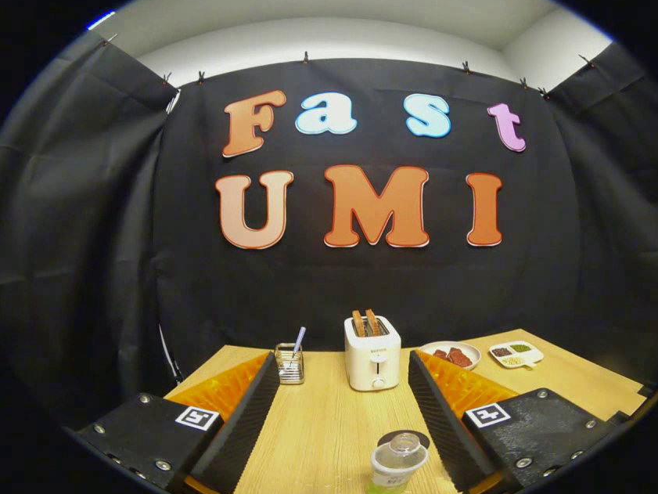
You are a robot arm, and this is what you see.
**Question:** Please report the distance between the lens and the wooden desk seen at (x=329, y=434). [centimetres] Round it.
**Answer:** 36 cm

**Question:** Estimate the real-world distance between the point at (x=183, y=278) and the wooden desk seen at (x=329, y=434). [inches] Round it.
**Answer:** 30 in

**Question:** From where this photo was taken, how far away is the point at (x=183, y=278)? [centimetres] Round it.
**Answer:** 83 cm

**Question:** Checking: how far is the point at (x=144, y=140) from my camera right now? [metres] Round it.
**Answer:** 0.77 m

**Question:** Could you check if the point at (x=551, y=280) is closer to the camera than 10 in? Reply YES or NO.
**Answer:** NO

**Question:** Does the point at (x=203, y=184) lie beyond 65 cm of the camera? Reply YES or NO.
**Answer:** YES

